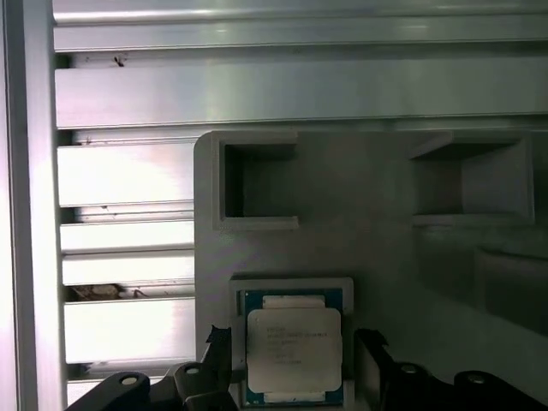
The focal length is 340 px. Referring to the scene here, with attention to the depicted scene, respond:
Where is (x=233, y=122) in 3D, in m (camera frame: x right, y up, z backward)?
(-0.020, 0.046, -0.175)

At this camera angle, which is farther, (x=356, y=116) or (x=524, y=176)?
(x=356, y=116)

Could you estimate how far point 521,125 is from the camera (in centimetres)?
18.1

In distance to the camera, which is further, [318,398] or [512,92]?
[512,92]

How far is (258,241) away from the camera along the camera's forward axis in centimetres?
16.8

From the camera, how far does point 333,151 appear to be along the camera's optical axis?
0.556ft

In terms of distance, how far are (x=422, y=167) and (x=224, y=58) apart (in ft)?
0.38

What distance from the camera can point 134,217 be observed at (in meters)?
0.17

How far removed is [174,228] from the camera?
173mm

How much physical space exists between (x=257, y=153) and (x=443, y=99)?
105 millimetres

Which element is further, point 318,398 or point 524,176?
point 318,398

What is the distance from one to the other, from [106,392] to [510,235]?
0.19 m

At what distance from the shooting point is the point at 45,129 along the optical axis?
0.17 meters

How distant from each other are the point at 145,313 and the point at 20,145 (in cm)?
10.7

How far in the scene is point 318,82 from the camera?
176mm

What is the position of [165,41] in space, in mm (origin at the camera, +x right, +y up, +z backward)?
(-55, 88, -175)

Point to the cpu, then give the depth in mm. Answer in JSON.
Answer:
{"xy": [293, 347], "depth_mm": 153}

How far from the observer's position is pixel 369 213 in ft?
0.56
